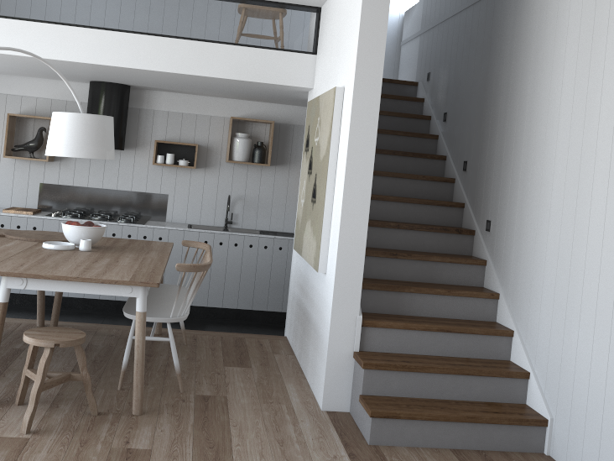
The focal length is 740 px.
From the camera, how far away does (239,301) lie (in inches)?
301

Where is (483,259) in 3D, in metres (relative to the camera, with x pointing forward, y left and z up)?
(5.31, -1.26, -0.20)

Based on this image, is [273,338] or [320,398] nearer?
[320,398]

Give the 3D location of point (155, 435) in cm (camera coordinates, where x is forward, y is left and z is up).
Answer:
(398, 79, -107)

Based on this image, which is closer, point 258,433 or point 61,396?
point 258,433

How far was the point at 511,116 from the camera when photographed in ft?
16.7

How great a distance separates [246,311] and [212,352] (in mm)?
1910

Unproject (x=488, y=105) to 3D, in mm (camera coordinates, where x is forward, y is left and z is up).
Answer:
(5515, -1362, 938)

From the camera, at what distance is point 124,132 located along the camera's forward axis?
25.0ft

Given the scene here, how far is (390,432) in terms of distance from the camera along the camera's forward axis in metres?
4.17

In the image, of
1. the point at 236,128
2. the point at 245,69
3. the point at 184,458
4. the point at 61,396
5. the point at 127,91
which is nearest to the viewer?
the point at 184,458

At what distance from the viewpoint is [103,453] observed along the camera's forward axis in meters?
3.69

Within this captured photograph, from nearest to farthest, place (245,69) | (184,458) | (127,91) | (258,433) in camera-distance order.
(184,458), (258,433), (245,69), (127,91)

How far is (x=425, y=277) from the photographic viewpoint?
5264mm

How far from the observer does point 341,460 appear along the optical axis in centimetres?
390

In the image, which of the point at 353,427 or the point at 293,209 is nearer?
the point at 353,427

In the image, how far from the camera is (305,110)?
26.7 feet

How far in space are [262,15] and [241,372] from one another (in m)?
2.95

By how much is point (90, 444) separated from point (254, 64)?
346 cm

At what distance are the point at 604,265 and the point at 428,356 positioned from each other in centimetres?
131

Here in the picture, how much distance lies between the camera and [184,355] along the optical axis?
5.59 meters

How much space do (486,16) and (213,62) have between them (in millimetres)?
2236

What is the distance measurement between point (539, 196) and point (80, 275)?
277 cm
